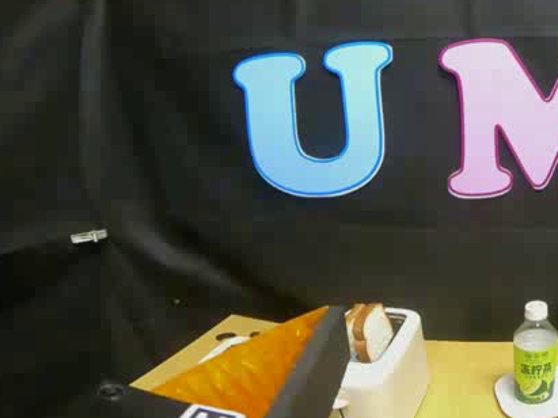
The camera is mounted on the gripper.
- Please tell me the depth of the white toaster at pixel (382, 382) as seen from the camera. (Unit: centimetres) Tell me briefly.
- It's 49.0 centimetres away.
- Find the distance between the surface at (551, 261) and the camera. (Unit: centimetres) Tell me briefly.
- The camera is 68.3 centimetres from the surface at (551, 261).
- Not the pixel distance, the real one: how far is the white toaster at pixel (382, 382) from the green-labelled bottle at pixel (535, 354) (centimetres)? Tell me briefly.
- Around 20.2 centimetres.
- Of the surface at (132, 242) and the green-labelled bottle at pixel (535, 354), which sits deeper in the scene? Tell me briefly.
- Probably the surface at (132, 242).
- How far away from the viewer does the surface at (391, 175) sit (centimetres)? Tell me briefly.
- That's 78.0 centimetres.
